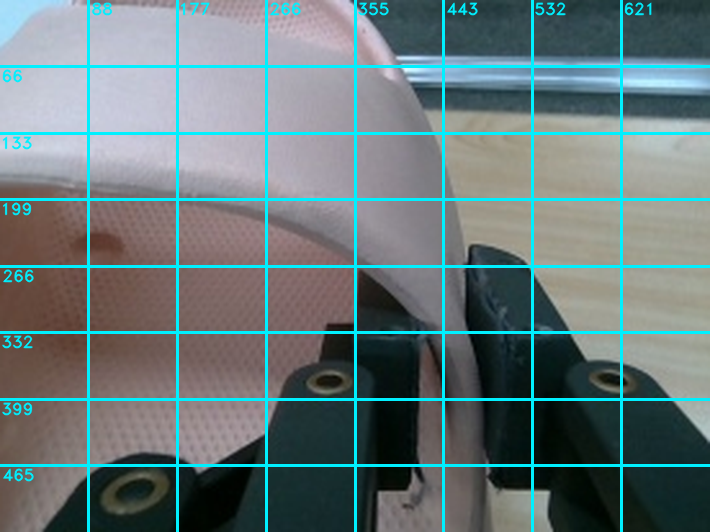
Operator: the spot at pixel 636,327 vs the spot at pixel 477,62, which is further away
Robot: The spot at pixel 477,62 is further away.
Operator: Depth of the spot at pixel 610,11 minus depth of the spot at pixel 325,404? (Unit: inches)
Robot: 44.1 in farther.
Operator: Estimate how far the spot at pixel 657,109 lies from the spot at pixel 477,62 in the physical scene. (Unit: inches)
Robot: roughly 15.5 in
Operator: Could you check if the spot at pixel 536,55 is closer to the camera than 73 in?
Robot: yep
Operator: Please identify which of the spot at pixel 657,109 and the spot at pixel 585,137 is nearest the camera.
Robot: The spot at pixel 585,137 is closer.
